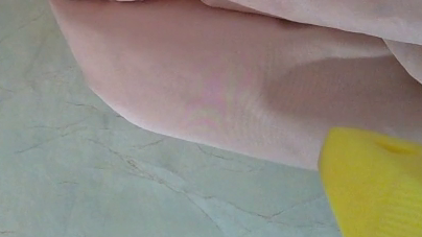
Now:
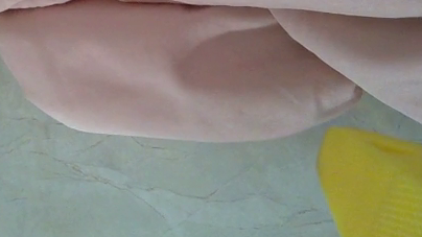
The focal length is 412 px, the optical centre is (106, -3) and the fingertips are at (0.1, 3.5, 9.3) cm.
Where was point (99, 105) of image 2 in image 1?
[170, 108]
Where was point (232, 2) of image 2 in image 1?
[345, 27]
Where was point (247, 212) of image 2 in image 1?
out of view
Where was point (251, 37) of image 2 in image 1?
[357, 66]
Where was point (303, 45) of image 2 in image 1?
out of view
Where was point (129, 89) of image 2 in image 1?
[205, 97]
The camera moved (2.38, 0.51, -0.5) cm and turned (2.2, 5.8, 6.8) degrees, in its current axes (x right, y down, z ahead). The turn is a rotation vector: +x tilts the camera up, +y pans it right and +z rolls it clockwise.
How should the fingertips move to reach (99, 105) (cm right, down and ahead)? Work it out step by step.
In image 1: (170, 108)
Lens distortion: small
With the camera's turn undone = (170, 108) rotated by (-2.2, -5.8, -6.8) degrees = (142, 118)
Disparity in x = 142 - 99 = 43 px
Pixels from centre = 142 - 106 = 36 px
Depth = (focal length * move right - pixels from centre * move ahead) / disparity = (412 * 2.38 - 36 * (-0.5)) / 43 = (980.56 - (-18)) / 43 = 998.56 / 43 = 23.2 cm
Right of the camera = (x - centre x) * depth / focal length = (99 - 106) * 23.2 / 412 = -0.4 cm
Down from the camera = (y - centre y) * depth / focal length = (105 - (-3)) * 23.2 / 412 = 6.1 cm
From the fingertips = (right, down, depth) - fingertips = (-0.4, 6.1, 23.2) - (0.1, 3.5, 9.3) = (-0.5, 2.6, 13.9) cm
Would the fingertips close on that exact spot? no
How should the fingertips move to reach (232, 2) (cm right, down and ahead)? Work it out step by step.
In image 1: (345, 27)
Lens distortion: small
With the camera's turn undone = (345, 27) rotated by (-2.2, -5.8, -6.8) degrees = (295, 16)
Disparity in x = 295 - 232 = 63 px
Pixels from centre = 295 - 106 = 189 px
Depth = (focal length * move right - pixels from centre * move ahead) / disparity = (412 * 2.38 - 189 * (-0.5)) / 63 = (980.56 - (-94.5)) / 63 = 1075.06 / 63 = 17.1 cm
Right of the camera = (x - centre x) * depth / focal length = (232 - 106) * 17.1 / 412 = 5.2 cm
Down from the camera = (y - centre y) * depth / focal length = (2 - (-3)) * 17.1 / 412 = 0.2 cm
From the fingertips = (right, down, depth) - fingertips = (5.2, 0.2, 17.1) - (0.1, 3.5, 9.3) = (5.1, -3.3, 7.8) cm
Would the fingertips close on that exact spot? no
